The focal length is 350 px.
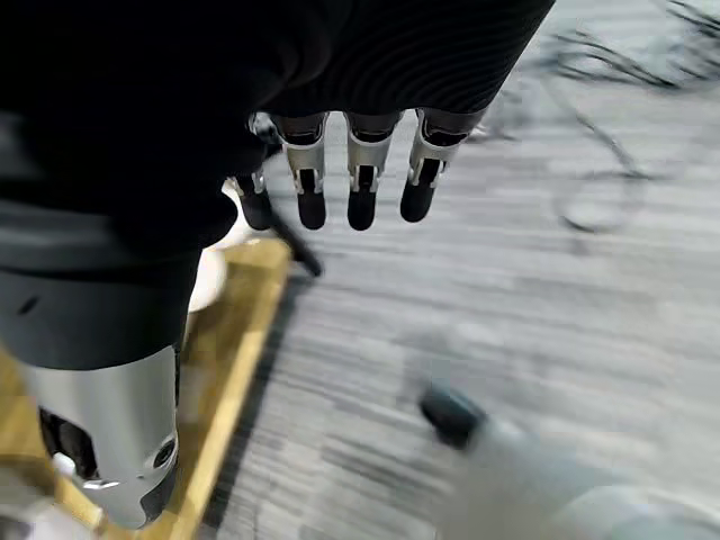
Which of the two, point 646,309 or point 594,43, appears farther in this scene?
point 594,43

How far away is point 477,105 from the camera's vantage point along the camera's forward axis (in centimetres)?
8.8

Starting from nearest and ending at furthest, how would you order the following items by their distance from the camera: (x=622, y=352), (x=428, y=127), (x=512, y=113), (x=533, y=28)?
1. (x=533, y=28)
2. (x=428, y=127)
3. (x=622, y=352)
4. (x=512, y=113)

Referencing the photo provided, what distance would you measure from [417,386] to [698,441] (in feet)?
1.200

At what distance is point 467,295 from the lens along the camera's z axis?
2.074ft

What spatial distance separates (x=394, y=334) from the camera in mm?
659

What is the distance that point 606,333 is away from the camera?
0.533 m

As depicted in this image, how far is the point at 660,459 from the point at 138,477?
62.2 cm

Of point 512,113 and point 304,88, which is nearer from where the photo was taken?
point 304,88

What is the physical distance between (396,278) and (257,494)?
479 millimetres

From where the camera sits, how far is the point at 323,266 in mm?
770

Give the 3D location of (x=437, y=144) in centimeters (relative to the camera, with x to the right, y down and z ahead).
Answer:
(3.4, -5.1, 12.8)

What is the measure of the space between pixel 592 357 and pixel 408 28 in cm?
60.5

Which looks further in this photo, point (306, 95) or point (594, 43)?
point (594, 43)

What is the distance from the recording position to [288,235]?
2.134ft

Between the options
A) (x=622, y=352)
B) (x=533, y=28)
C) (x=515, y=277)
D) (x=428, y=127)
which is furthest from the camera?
(x=515, y=277)

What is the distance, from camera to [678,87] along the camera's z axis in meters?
0.610

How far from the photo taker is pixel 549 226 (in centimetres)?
61.7

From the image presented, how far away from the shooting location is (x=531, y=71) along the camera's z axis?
2.409ft

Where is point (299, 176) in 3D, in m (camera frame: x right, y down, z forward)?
(-0.020, -0.051, 0.164)

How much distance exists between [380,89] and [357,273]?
655 millimetres

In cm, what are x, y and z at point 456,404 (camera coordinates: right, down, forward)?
(18.1, 18.9, 57.2)

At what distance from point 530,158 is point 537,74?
201 millimetres
